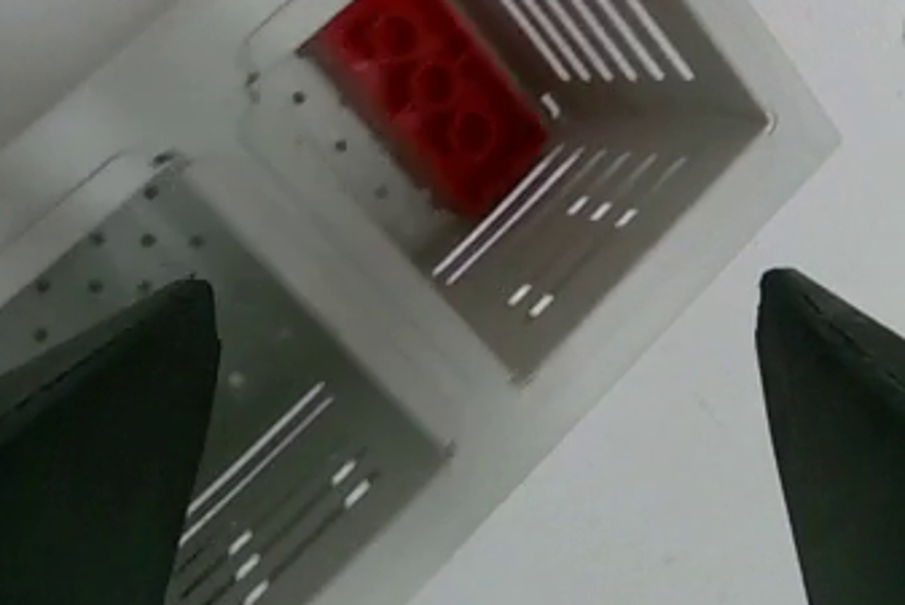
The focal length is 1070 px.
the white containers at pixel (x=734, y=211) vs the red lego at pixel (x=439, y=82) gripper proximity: The white containers
